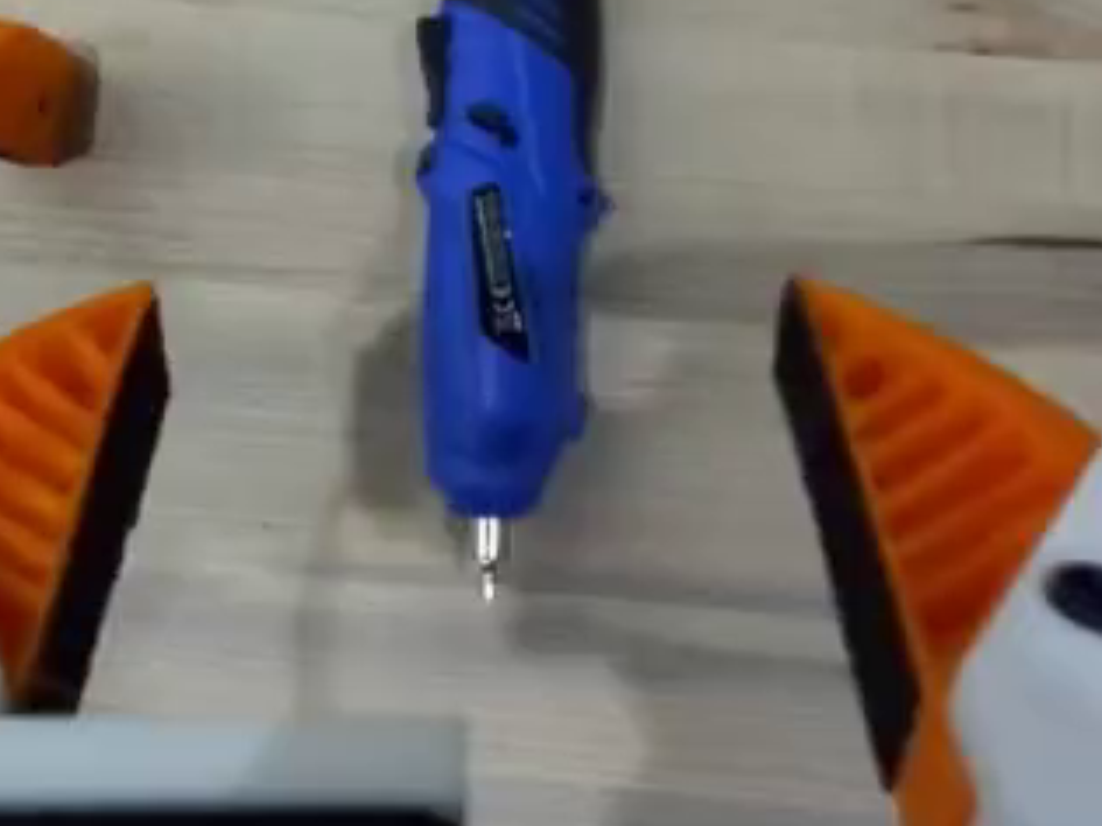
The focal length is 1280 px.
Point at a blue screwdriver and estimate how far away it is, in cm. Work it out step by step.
Location: (505, 194)
Endpoints: (425, 215), (603, 213)
Size in the image = √((603 − 425)² + (215 − 213)²) = 178 px
Actual size ≈ 5.4 cm
Depth = focal length × actual size / size in the image = 1280 × 5.4 / 178 = 38.8 cm
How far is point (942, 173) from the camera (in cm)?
40.6
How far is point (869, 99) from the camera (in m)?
0.409
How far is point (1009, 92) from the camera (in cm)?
40.7
